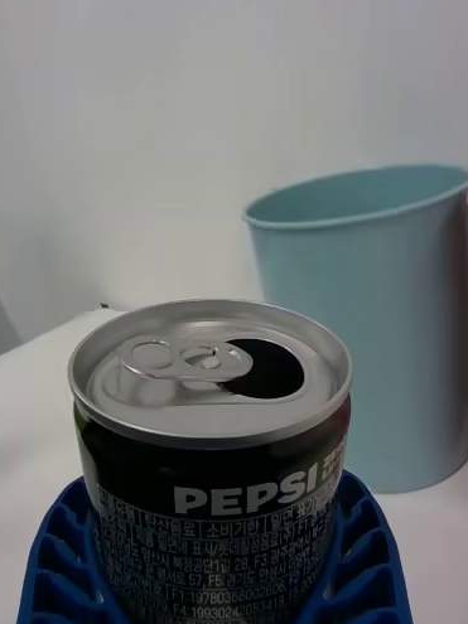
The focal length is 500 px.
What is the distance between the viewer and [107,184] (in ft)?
2.45

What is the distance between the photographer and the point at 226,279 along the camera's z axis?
64.6cm

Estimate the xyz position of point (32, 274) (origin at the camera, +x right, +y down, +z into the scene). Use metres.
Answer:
(-0.469, -0.088, 1.132)

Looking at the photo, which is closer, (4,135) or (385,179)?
(385,179)

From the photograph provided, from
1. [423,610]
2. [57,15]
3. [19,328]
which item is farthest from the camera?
[19,328]

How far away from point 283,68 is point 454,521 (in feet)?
1.32

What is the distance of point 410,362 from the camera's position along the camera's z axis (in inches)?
13.31

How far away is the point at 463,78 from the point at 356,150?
10.2 centimetres

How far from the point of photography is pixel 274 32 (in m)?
0.45

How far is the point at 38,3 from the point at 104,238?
0.35m

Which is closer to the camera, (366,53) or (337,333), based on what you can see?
(337,333)

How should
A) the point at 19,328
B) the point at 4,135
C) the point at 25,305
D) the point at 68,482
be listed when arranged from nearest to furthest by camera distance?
1. the point at 68,482
2. the point at 4,135
3. the point at 25,305
4. the point at 19,328

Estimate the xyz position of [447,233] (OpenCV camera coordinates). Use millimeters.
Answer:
(128, -47, 304)

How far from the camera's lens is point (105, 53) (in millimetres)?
625

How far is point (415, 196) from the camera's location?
0.40 metres

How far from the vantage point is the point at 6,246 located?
1169mm

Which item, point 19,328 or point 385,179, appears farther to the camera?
point 19,328

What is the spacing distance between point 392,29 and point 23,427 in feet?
1.82

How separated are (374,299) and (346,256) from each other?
3.5 centimetres

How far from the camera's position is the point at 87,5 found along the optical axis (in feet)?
2.00

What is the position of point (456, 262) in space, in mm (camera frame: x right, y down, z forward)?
(140, -31, 318)

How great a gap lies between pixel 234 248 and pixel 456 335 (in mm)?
323

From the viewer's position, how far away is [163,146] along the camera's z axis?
62.2cm
